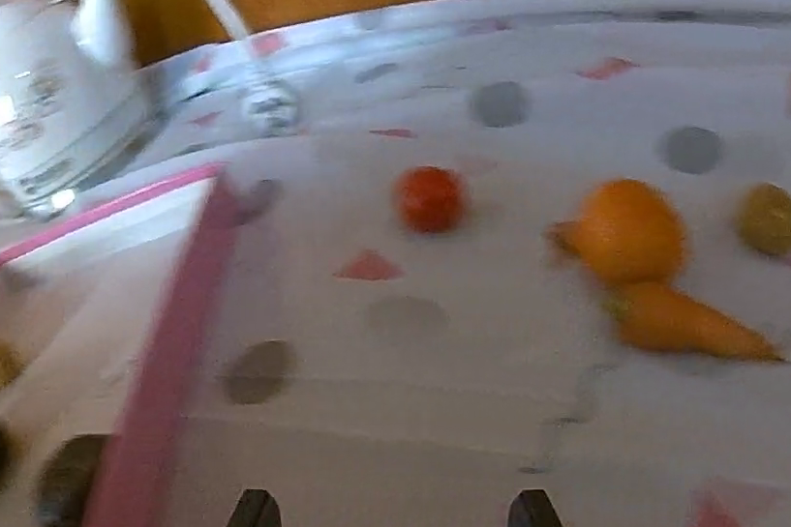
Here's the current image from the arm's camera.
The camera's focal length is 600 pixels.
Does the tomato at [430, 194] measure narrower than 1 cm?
no
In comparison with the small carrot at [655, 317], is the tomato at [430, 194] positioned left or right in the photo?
left
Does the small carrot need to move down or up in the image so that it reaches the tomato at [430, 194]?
up
